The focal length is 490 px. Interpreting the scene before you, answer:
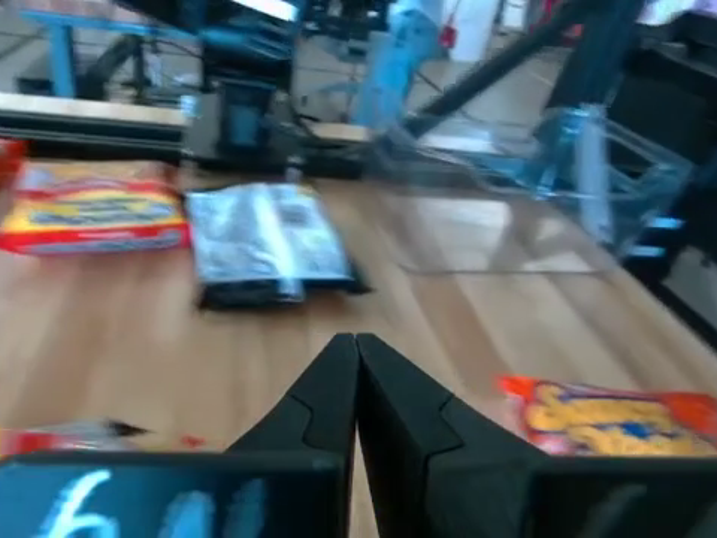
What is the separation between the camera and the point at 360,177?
544 millimetres

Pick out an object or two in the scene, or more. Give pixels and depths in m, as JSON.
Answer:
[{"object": "silver packet", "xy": [275, 247], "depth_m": 0.349}]

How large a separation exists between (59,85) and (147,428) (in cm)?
150.7

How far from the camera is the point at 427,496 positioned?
6.1 centimetres

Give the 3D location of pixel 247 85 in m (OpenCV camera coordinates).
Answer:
(-0.109, -0.178, 0.464)

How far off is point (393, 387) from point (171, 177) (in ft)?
1.325

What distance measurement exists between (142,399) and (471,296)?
25.9 centimetres

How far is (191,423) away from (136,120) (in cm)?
43.7

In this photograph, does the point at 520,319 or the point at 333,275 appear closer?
the point at 333,275

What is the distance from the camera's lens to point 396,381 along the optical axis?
8.1 centimetres

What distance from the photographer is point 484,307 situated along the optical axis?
39.2 cm

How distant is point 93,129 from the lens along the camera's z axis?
0.508 meters

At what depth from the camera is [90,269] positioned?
1.094 feet

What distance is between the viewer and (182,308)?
0.321 m

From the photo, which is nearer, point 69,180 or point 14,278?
point 14,278

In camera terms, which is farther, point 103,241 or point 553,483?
point 103,241

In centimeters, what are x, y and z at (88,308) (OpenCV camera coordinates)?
(-17.8, 2.6, 30.3)

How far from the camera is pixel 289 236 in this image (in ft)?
1.184
